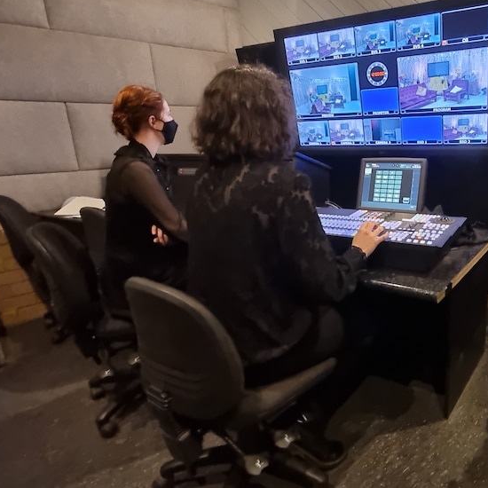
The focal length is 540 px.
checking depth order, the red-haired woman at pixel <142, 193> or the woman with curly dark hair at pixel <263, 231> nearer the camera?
The woman with curly dark hair.

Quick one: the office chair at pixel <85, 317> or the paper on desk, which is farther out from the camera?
The paper on desk.

